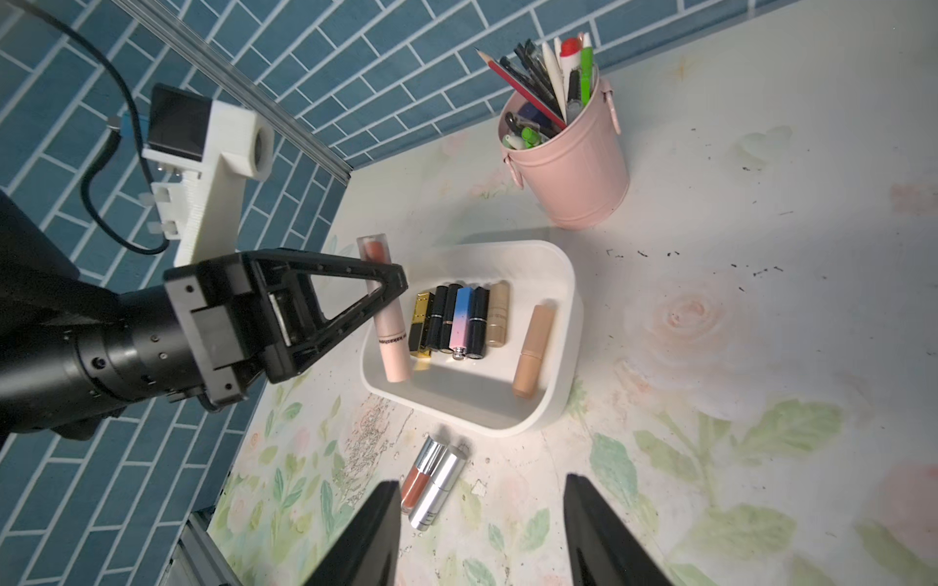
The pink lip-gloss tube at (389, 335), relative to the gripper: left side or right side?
Left.
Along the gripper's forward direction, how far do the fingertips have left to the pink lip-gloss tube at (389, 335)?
12.6 cm.
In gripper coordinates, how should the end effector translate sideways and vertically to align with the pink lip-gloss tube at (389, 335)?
5.8 cm left; 2.9 cm down.
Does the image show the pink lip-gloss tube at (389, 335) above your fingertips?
Yes.
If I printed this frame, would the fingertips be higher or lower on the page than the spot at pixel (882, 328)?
Lower.
